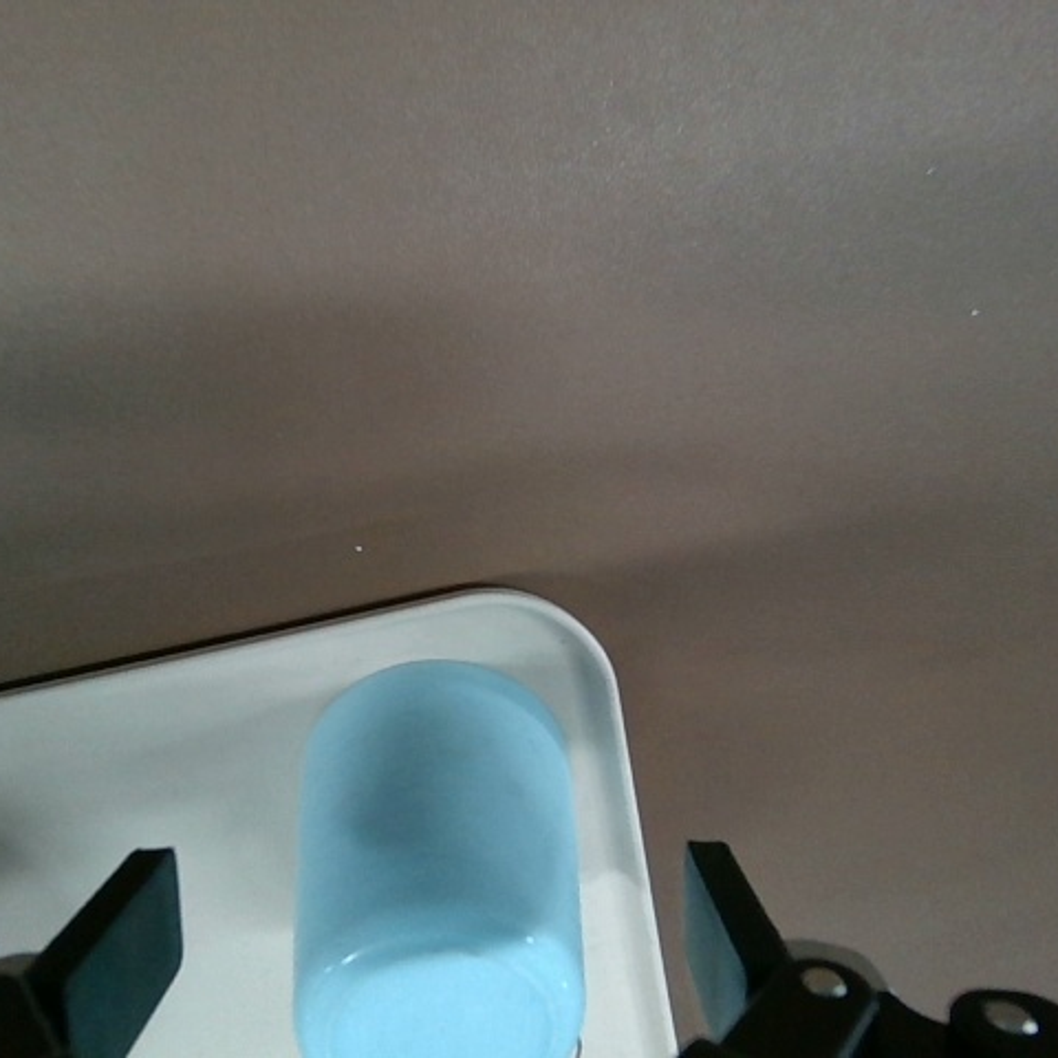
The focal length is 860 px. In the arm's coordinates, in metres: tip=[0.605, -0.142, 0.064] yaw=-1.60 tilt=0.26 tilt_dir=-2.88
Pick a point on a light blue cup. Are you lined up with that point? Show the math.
Light blue cup: pixel (435, 865)
Spot straight below the gripper: (436, 861)
Gap right in the picture ≈ -0.001 m
Gap up in the picture ≈ -0.001 m
Picture right, in the arm's axes = (cos(yaw), sin(yaw)) = (cos(-1.60), sin(-1.60)) = (-0.029, -1.000)
Picture up, in the arm's axes = (-sin(yaw), cos(yaw)) = (1.000, -0.029)
Move = gap right × picture right + gap up × picture up = -0.001 × (-0.029, -1.000) + (-0.001) × (1.000, -0.029) = (-0.001, 0.001) m
New position = tip + move = (0.605, -0.142) + (-0.001, 0.001) = (0.604, -0.141) m
Distance to move = √((-0.001)² + 0.001²) = 0.001 m
Lined up (within 0.02 m)? 0.001 < 0.02, so yes
